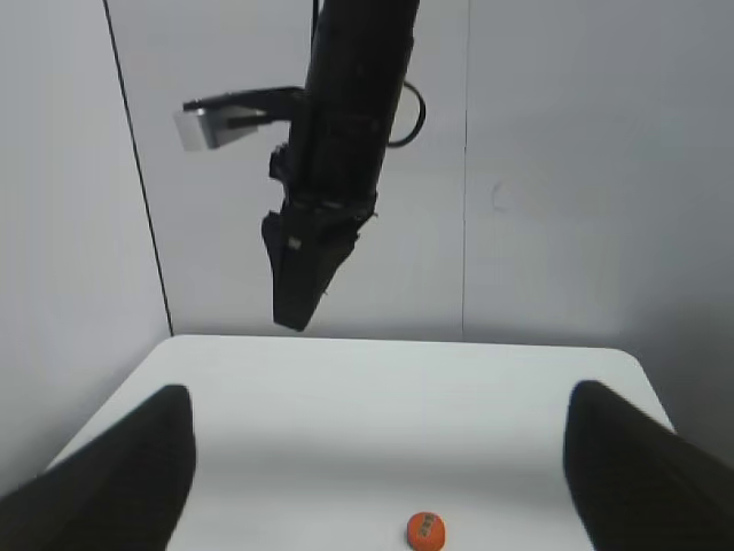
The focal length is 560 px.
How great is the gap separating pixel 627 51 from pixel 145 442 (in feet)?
2.168

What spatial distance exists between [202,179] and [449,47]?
347 mm

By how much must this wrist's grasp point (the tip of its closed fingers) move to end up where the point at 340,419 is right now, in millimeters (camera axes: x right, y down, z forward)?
(-31, 136, 477)

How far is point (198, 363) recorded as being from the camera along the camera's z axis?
70.6cm

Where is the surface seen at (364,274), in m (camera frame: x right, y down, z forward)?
(-0.004, 0.024, 0.757)

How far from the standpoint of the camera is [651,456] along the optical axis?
0.287ft

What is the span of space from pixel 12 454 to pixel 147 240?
305 mm

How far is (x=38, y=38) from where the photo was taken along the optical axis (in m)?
0.572

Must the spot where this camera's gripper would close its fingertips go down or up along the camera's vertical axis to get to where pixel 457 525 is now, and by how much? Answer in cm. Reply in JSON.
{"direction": "down", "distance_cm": 18.6}

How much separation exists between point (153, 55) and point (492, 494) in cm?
60.7

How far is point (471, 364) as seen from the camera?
0.683 m

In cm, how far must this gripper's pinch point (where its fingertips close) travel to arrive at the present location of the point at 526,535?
40.7

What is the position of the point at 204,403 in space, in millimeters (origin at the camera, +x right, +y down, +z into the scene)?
(-181, 163, 631)

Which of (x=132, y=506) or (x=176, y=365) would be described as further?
(x=176, y=365)

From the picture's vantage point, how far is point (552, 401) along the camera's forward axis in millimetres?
615

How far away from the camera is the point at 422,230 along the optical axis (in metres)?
0.722

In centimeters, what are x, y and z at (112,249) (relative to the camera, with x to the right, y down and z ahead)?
(-31.2, -0.9, 69.8)

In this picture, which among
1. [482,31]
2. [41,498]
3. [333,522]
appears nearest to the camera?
[41,498]

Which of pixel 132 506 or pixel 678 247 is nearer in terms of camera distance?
pixel 132 506

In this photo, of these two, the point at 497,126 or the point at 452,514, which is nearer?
the point at 452,514

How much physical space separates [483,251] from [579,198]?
0.431 ft

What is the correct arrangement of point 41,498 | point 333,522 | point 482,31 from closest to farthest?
1. point 41,498
2. point 333,522
3. point 482,31

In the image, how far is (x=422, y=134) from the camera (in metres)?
0.676

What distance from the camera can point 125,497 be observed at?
0.293 ft

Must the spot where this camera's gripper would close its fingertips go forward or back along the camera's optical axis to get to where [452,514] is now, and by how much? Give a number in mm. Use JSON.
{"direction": "forward", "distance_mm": 359}

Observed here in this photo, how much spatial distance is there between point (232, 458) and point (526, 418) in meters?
0.301

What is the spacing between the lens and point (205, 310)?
803mm
